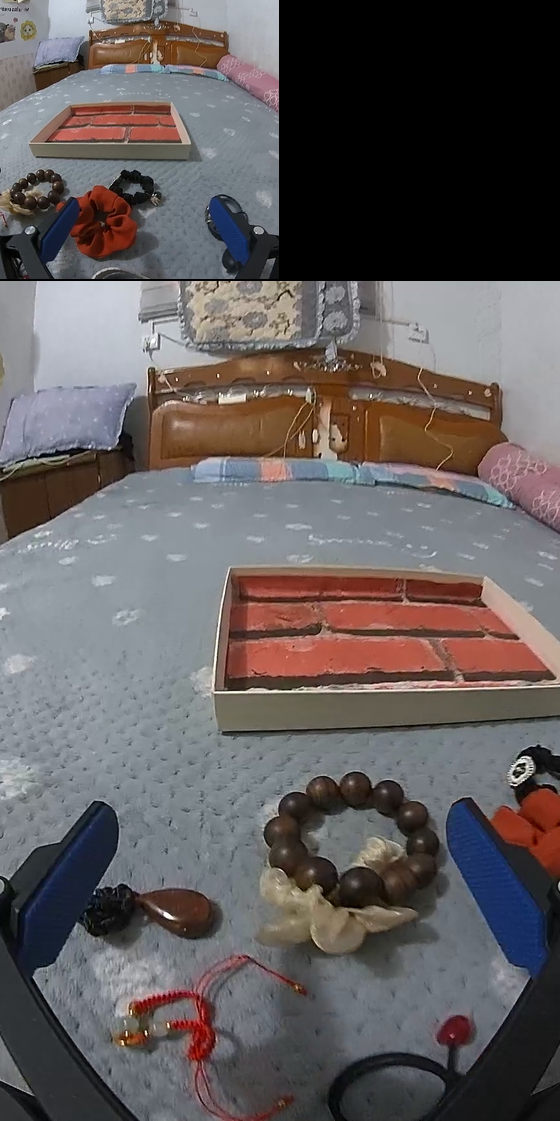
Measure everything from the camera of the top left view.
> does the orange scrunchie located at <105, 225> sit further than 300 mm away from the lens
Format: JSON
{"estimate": false}
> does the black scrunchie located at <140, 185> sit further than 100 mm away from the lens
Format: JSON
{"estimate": true}
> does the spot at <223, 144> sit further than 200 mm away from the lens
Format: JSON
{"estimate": true}
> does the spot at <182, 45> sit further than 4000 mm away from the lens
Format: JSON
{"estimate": false}
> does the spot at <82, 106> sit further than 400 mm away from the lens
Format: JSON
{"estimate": true}
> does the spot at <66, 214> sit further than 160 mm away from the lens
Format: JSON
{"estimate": false}
